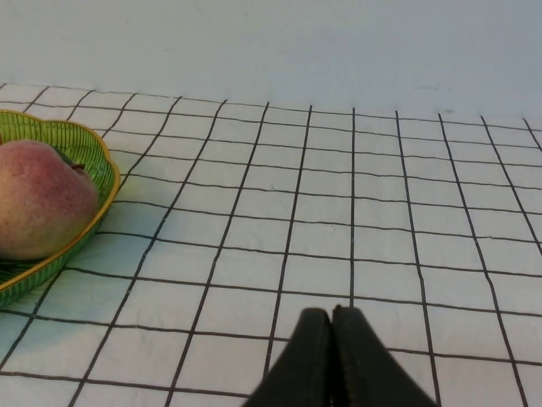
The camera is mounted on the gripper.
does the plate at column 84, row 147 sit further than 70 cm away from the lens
no
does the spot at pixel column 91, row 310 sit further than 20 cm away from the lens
yes
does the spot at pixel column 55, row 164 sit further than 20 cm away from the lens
yes
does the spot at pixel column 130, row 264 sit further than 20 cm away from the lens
yes
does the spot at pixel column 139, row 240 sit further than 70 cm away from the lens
no
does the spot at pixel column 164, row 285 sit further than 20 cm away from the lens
yes
